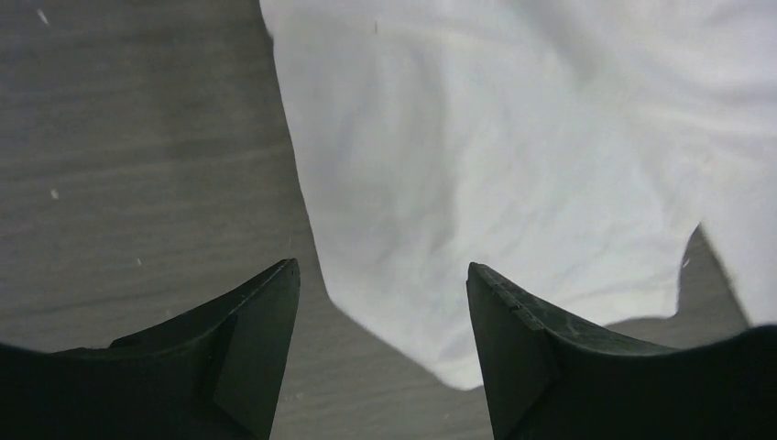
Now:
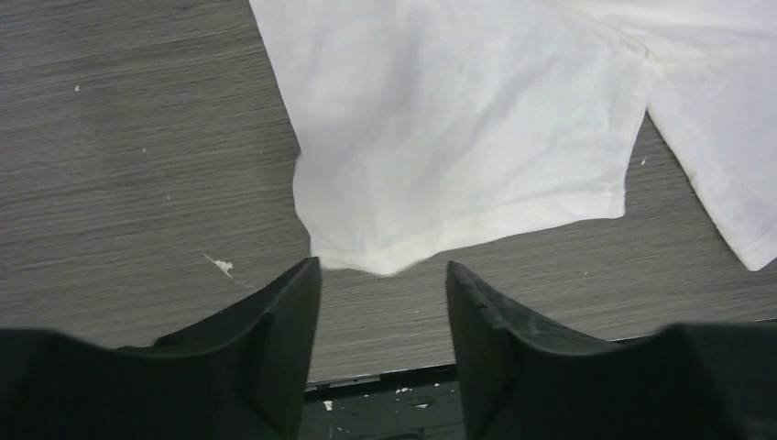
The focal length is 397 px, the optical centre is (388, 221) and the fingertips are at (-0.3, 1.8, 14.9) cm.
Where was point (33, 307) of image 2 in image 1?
out of view
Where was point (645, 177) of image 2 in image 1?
[686, 278]
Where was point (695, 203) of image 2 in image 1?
[731, 304]
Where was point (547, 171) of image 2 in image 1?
[599, 271]
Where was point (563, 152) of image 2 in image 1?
[618, 251]
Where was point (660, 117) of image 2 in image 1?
[708, 221]
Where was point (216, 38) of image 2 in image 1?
[231, 139]
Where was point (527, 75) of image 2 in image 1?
[582, 177]
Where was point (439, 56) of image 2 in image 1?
[487, 156]
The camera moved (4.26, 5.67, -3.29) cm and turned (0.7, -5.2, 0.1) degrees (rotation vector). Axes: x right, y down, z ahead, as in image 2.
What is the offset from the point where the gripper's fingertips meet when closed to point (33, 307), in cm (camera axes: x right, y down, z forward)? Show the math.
Match in image 1: out of view, so can't triangulate
Depth ≈ 25.9 cm
Right of the camera ≈ -23.5 cm
Down from the camera ≈ 5.7 cm
Offset = (right, down, depth) − fingertips = (-23.5, 5.7, 25.9) − (-0.3, 1.8, 14.9) = (-23.2, 3.9, 11.0) cm
If I closed now, would that point be between the fingertips? no
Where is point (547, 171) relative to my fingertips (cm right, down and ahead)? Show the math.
Match in image 1: (599, 271)
Lens distortion: small
Without the rotation = (599, 271) rotated by (-0.7, 5.2, -0.1) degrees = (648, 278)
Shift in y = 278 − 171 = 107 px
Pixels from centre = 278 − 221 = 57 px
Depth = (focal length × move down − pixels from centre × move ahead) / shift = (397 × 5.67 − 57 × (-3.29)) / 107 = (2250.99 − (-187.53)) / 107 = 2438.52 / 107 = 22.8 cm
Right of the camera = (x − centre x) × depth / focal length = (547 − 388) × 22.8 / 397 = 9.1 cm
Down from the camera = (y − centre y) × depth / focal length = (171 − 221) × 22.8 / 397 = -2.9 cm
Offset = (right, down, depth) − fingertips = (9.1, -2.9, 22.8) − (-0.3, 1.8, 14.9) = (9.4, -4.7, 7.9) cm
If I closed now, would that point be between the fingertips? no
